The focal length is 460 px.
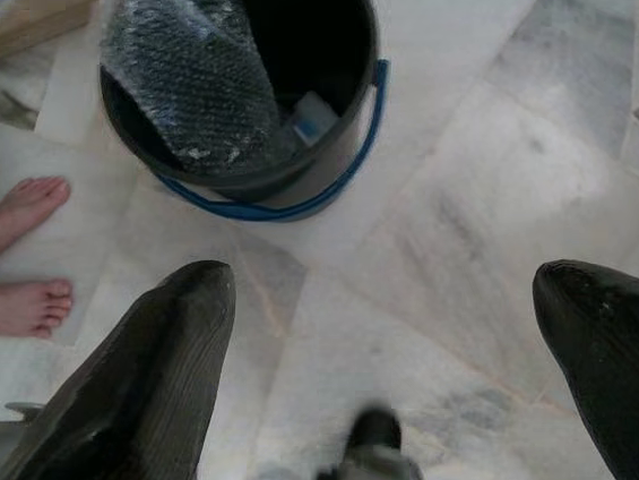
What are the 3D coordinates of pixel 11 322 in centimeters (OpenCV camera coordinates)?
(-47.4, 12.6, 69.2)

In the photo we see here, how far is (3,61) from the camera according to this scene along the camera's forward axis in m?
0.837

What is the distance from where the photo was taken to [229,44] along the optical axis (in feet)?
1.700

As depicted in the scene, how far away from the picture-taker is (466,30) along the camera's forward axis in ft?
2.387

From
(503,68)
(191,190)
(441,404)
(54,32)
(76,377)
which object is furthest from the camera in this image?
(54,32)

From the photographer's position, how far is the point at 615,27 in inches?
27.61

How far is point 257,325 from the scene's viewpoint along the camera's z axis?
2.189 feet

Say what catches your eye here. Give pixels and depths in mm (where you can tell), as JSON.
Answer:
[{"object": "pale grey-veined marble floor", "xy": [465, 200], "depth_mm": 670}, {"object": "clear crinkled bubble-wrap bag", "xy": [189, 76]}, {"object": "blue rim band", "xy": [351, 171]}]

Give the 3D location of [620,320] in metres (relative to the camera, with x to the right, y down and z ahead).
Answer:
(0.046, 0.012, 0.070)

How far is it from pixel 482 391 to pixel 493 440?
6.4 centimetres

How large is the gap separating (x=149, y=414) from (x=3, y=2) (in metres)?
0.373

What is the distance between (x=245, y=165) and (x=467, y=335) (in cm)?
37.8

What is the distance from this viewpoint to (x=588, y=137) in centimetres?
67.3

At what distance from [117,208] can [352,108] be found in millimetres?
491

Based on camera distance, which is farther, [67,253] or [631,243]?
[67,253]

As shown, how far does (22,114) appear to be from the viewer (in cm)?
80.7

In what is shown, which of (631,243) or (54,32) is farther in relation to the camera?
(54,32)

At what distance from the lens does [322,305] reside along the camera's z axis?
2.168ft
